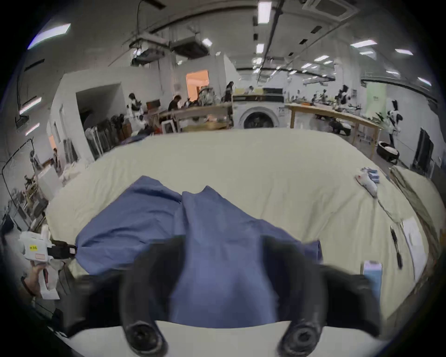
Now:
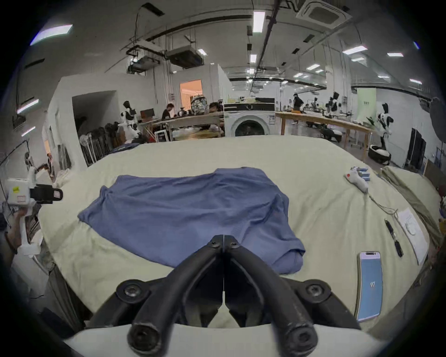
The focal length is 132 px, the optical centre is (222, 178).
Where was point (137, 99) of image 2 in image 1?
[142, 91]
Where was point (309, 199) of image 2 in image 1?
[321, 202]
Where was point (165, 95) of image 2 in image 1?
[171, 86]
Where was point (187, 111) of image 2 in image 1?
[194, 101]
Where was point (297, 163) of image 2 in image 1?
[308, 160]
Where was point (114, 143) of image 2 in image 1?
[121, 134]
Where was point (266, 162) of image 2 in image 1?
[278, 159]
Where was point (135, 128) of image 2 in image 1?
[141, 119]
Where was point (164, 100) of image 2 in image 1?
[170, 91]
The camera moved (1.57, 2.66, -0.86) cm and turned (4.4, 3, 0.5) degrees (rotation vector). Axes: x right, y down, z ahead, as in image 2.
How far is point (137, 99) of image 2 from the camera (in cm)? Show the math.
Same point in image 1: (142, 91)
Lens distortion: too large to triangulate
Depth: about 414.6 cm
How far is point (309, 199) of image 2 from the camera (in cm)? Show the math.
Same point in image 1: (321, 202)
Lens distortion: too large to triangulate
Depth: about 31.4 cm
